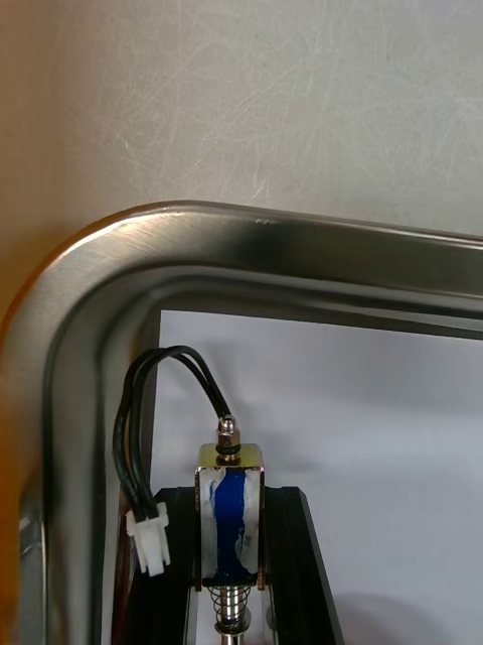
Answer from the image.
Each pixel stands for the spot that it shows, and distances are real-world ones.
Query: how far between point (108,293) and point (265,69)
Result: 6.4 centimeters.
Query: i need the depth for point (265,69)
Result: 9.2 centimeters.
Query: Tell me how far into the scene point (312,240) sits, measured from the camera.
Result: 7.1 centimeters.
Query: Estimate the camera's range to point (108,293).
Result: 7.7 centimeters.
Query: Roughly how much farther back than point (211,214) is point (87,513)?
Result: 2.7 centimeters.
